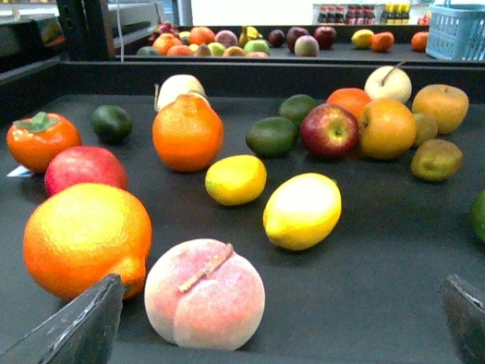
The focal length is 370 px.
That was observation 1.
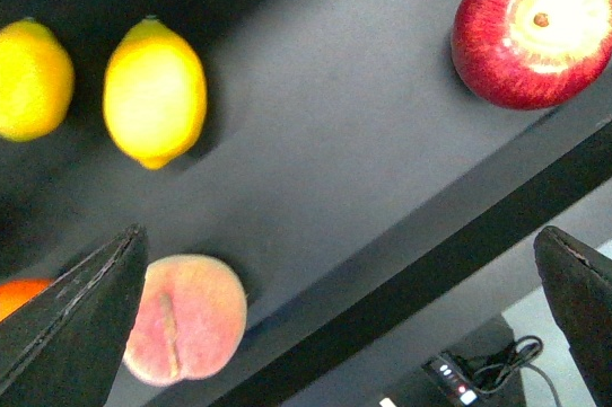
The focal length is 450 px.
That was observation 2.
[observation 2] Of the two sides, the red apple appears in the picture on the right.
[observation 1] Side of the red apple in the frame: right.
